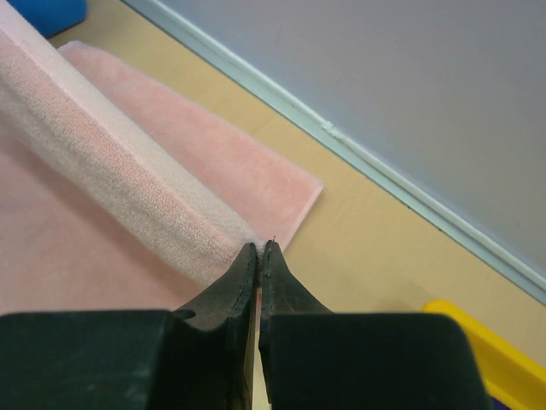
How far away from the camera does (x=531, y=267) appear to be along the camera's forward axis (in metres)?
0.407

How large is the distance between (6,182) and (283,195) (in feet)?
0.946

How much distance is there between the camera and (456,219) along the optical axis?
0.417 meters

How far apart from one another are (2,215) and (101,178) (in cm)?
22.6

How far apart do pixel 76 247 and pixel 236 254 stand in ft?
0.793

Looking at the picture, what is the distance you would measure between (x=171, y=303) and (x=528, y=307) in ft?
1.323

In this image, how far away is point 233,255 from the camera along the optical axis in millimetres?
156

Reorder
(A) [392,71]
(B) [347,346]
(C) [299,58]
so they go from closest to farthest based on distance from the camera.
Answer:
(B) [347,346] < (A) [392,71] < (C) [299,58]

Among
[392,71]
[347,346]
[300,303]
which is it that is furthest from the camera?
[392,71]

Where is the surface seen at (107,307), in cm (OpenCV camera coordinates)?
(-15.1, 9.0, 30.4)

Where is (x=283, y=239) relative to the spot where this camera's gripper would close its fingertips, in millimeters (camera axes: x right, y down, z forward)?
(15, 16, 219)

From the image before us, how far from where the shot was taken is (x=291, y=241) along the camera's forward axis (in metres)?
0.370

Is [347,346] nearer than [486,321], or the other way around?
[347,346]

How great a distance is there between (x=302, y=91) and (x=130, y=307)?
0.318m

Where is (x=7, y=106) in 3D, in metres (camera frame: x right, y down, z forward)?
(-0.151, -0.057, 0.188)

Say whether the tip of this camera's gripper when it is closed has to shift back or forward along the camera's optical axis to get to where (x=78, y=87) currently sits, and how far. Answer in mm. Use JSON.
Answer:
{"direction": "forward", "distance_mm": 34}

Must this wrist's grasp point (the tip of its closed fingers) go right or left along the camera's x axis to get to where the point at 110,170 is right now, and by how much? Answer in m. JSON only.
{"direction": "left", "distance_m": 0.079}

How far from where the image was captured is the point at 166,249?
6.83 inches

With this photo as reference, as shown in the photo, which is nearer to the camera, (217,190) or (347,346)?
(347,346)

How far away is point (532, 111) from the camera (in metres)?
0.287

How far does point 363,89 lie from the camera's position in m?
0.375

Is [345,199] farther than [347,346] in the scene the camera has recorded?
Yes

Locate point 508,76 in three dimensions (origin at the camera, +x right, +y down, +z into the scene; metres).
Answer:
(0.196, -0.110, 0.280)

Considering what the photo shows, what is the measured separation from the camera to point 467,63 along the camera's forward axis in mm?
292

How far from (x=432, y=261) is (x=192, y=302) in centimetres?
37.4

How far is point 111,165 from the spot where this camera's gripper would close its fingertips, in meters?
0.091

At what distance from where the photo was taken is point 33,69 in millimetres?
180
